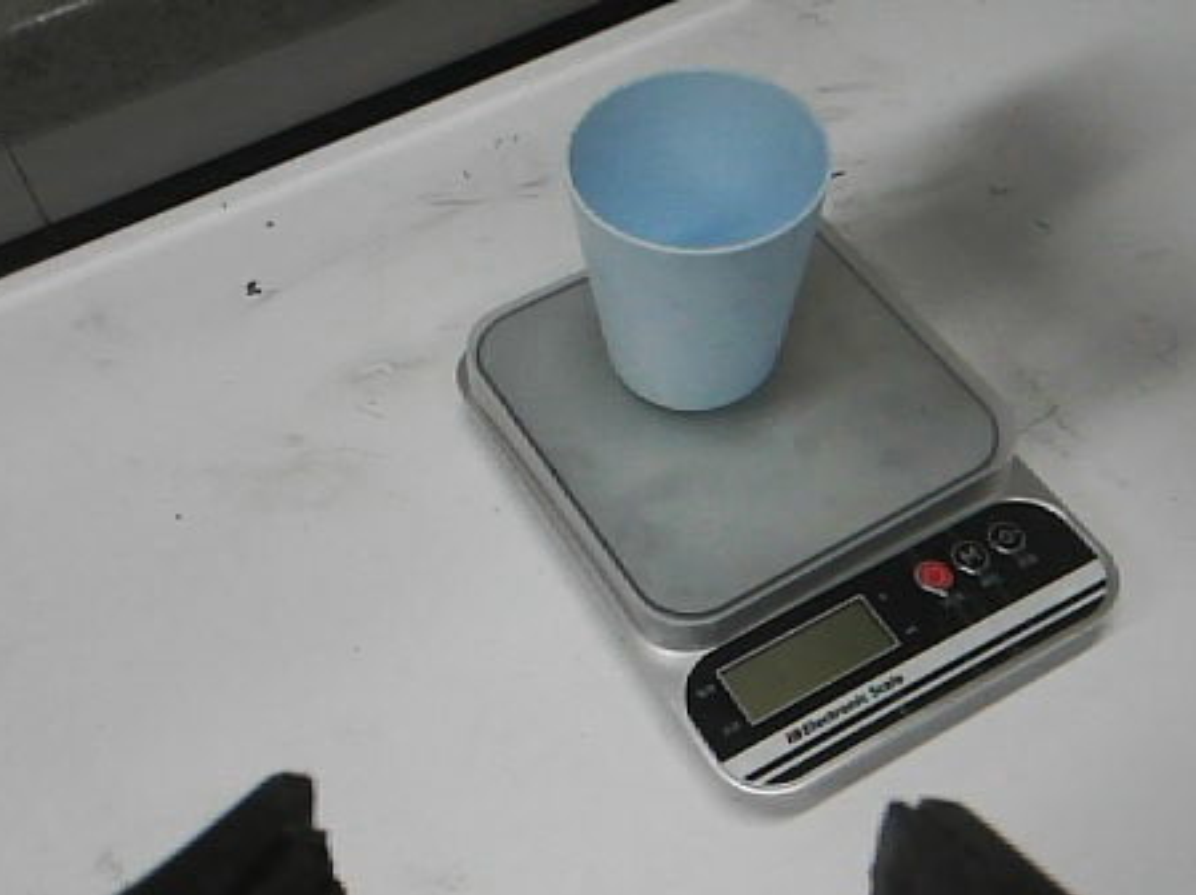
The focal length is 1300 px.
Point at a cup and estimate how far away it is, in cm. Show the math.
Position in the image: (696, 166)
Opposite edges: (697, 73), (697, 408)
Apparent span = 408 - 73 = 335 px
Actual span ≈ 9.9 cm
Depth = focal length · actual span / apparent span = 1300 · 9.9 / 335 = 38.4 cm
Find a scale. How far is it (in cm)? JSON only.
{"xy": [832, 566], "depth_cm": 40.2}
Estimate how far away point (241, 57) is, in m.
0.50
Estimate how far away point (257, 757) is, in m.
0.41
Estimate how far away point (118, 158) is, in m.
0.52
